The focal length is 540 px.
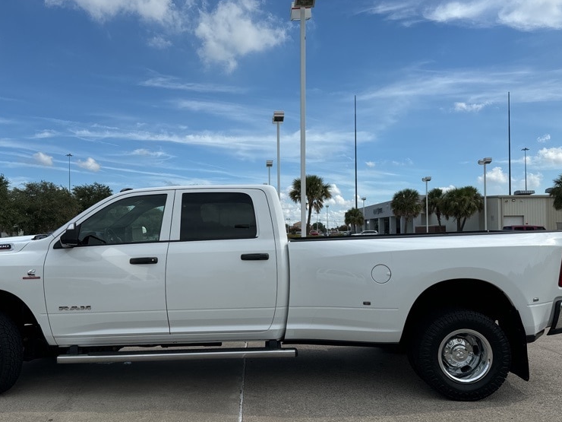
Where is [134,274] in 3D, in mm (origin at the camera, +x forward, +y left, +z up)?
(4869, 1341, -587)

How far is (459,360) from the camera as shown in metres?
4.99

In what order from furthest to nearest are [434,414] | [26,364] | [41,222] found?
[41,222] → [26,364] → [434,414]

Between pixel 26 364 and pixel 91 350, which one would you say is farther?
pixel 26 364

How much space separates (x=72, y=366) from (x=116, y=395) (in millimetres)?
1474

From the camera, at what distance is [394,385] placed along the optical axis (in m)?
5.46

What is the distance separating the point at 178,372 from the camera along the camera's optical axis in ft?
19.3

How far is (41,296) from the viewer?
191 inches

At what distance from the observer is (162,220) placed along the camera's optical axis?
5.12 metres

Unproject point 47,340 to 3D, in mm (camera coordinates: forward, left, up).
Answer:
(4938, 2196, -1216)

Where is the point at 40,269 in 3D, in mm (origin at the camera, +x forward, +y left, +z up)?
(4867, 2225, -543)

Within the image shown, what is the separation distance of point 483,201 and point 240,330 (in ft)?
181

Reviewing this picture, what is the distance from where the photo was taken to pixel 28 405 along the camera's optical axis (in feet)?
15.6

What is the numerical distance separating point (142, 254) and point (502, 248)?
10.6 ft

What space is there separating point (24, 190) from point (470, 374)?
1975 inches

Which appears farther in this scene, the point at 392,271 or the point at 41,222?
the point at 41,222

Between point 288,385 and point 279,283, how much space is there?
3.93 ft

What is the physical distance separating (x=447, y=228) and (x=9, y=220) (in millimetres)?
46598

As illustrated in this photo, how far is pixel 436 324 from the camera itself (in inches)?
193

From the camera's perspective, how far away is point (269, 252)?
498 cm

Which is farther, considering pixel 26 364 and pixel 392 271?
pixel 26 364

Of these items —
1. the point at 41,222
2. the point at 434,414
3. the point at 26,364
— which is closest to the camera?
the point at 434,414

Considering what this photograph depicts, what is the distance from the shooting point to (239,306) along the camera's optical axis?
4.95 meters
